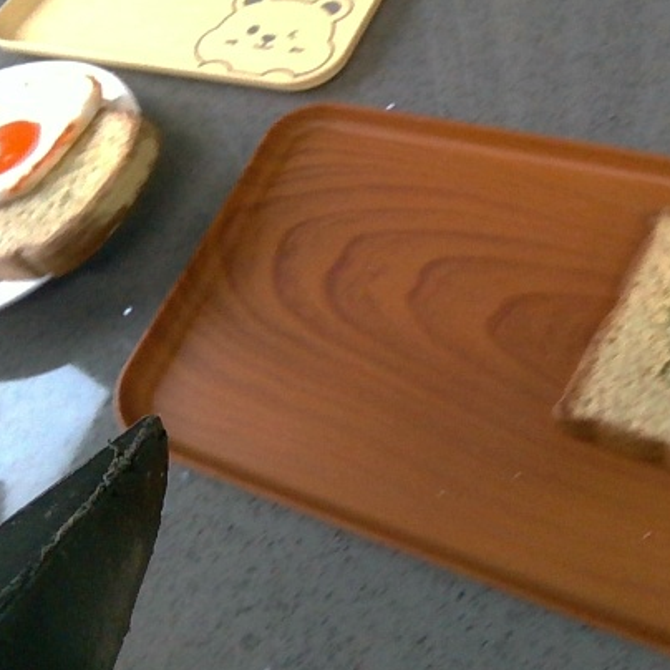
Is the wooden tray at [359, 355] still farther away than 410 millimetres along the line the tool tip is pointing?
Answer:
no
Sideways adjustment for the slice at [48, 231]? Give it in mm. A rough figure will do. Write numbers in words.
Answer:
left one hundred seventy-four millimetres
How far to the side of the end effector does the wooden tray at [359, 355] lie? Give it in mm. A rough figure will do. Write numbers in words.
Answer:
left twenty-two millimetres
